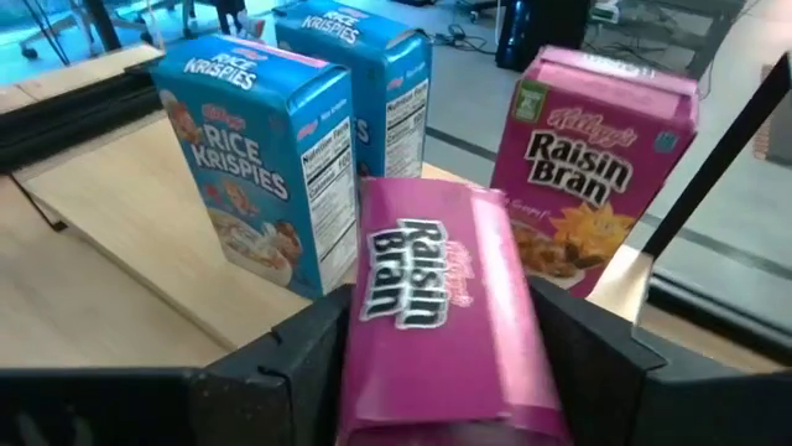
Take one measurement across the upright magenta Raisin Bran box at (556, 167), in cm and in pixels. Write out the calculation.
Physical size ≈ 6.8 cm
Endpoints: (499, 152), (657, 194)
Apparent size = √((657 - 499)² + (194 - 152)²) = 163 px
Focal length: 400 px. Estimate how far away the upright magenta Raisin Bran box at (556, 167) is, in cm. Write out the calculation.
Distance from the camera = focal length · physical size / apparent size = 400 · 6.8 / 163 = 16.7 cm
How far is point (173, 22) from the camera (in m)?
2.912
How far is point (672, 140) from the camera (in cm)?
14.9
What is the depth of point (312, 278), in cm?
19.5
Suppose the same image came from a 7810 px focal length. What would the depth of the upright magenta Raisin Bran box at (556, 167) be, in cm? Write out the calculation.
Distance from the camera = focal length · physical size / apparent size = 7810 · 6.8 / 163 = 325.8 cm
